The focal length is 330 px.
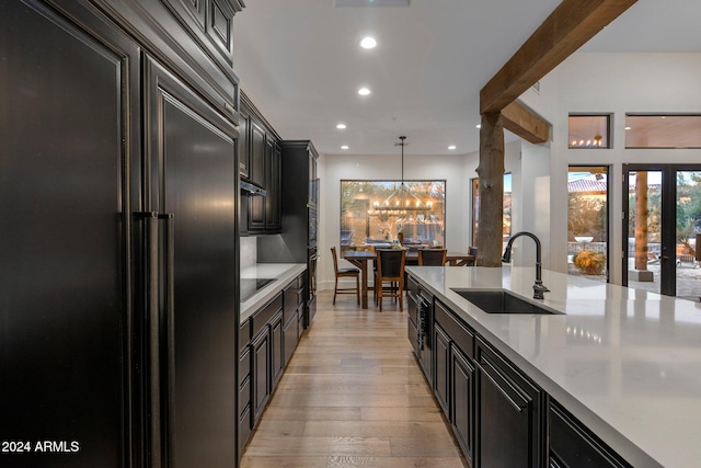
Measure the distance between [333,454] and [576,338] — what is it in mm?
1543

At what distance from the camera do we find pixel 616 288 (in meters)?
2.26

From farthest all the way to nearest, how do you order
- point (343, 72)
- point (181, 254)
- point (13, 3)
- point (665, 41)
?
point (665, 41), point (343, 72), point (181, 254), point (13, 3)

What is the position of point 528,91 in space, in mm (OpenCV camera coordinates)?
(2239, -1791, 4211)

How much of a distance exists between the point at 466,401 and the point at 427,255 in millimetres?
3906

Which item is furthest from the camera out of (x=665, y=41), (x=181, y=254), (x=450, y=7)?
(x=665, y=41)

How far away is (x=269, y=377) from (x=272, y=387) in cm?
12

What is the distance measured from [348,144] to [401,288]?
9.25 ft

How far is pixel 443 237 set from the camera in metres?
7.47

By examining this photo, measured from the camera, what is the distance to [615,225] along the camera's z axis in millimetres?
4910

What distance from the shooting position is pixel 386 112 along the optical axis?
4438 mm

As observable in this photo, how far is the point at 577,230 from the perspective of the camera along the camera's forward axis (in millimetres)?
5086

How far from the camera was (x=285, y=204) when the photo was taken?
4.23m

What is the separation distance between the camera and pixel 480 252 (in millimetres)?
3951

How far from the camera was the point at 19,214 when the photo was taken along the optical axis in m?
0.56

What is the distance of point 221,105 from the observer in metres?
1.38

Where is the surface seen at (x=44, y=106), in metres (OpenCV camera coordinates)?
(-0.54, -0.22, 0.59)

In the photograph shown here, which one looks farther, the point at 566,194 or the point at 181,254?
the point at 566,194

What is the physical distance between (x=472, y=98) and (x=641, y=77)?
3.01 meters

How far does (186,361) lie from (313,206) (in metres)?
3.59

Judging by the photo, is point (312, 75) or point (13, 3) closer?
point (13, 3)

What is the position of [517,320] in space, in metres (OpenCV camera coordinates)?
(0.76, 0.39, 1.52)

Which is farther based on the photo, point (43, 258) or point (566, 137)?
point (566, 137)
